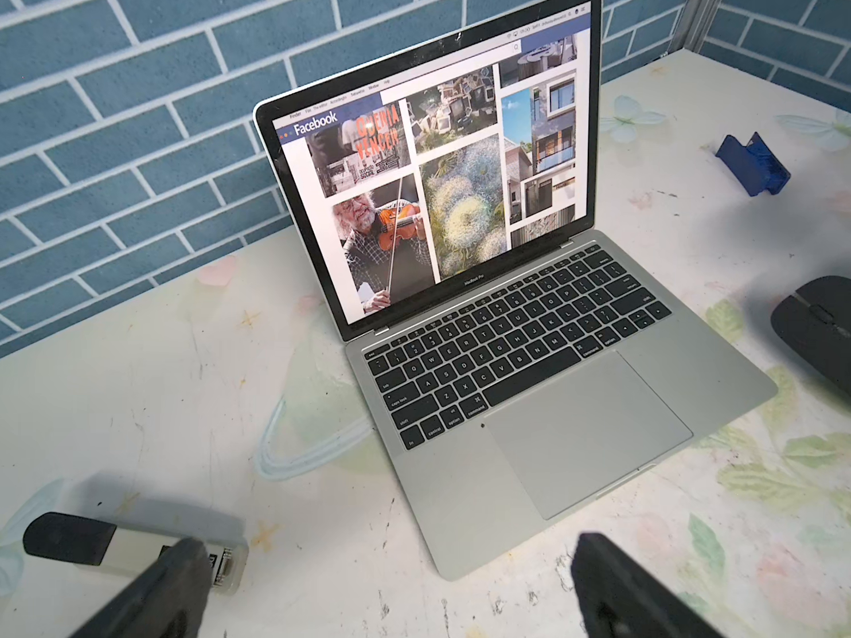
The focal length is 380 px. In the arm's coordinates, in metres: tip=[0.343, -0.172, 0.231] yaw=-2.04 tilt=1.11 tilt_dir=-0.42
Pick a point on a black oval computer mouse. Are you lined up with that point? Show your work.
Black oval computer mouse: at (830, 336)
Going straight down, the gripper lands at: (426, 598)
Error right in the picture ≈ 0.322 m
Error up in the picture ≈ 0.152 m
Picture right, in the arm's axes = (cos(yaw), sin(yaw)) = (cos(-2.04), sin(-2.04)) = (-0.452, -0.892)
Picture up, in the arm's axes = (-sin(yaw), cos(yaw)) = (0.892, -0.452)
Move = error right × picture right + error up × picture up = 0.322 × (-0.452, -0.892) + 0.152 × (0.892, -0.452) = (-0.010, -0.356) m
Target = tip + move = (0.343, -0.172) + (-0.010, -0.356) = (0.333, -0.528) m
Distance to move = √((-0.010)² + (-0.356)²) = 0.356 m
Lined up (within 0.02 m)? 0.356 ≥ 0.02, so no
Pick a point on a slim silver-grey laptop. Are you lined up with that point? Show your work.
Slim silver-grey laptop: at (568, 431)
Going straight down, the gripper lands at: (426, 598)
Error right in the picture ≈ 0.122 m
Error up in the picture ≈ 0.104 m
Picture right, in the arm's axes = (cos(yaw), sin(yaw)) = (cos(-2.04), sin(-2.04)) = (-0.452, -0.892)
Picture up, in the arm's axes = (-sin(yaw), cos(yaw)) = (0.892, -0.452)
Move = error right × picture right + error up × picture up = 0.122 × (-0.452, -0.892) + 0.104 × (0.892, -0.452) = (0.038, -0.156) m
Target = tip + move = (0.343, -0.172) + (0.038, -0.156) = (0.381, -0.328) m
Distance to move = √(0.038² + (-0.156)²) = 0.161 m
Lined up (within 0.02 m)? 0.161 ≥ 0.02, so no
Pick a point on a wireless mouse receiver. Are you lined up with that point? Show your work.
Wireless mouse receiver: at (66, 538)
Going straight down, the gripper lands at: (426, 598)
Error right in the picture ≈ -0.255 m
Error up in the picture ≈ 0.033 m
Picture right, in the arm's axes = (cos(yaw), sin(yaw)) = (cos(-2.04), sin(-2.04)) = (-0.452, -0.892)
Picture up, in the arm's axes = (-sin(yaw), cos(yaw)) = (0.892, -0.452)
Move = error right × picture right + error up × picture up = -0.255 × (-0.452, -0.892) + 0.033 × (0.892, -0.452) = (0.145, 0.213) m
Target = tip + move = (0.343, -0.172) + (0.145, 0.213) = (0.488, 0.041) m
Distance to move = √(0.145² + 0.213²) = 0.258 m
Lined up (within 0.02 m)? 0.258 ≥ 0.02, so no
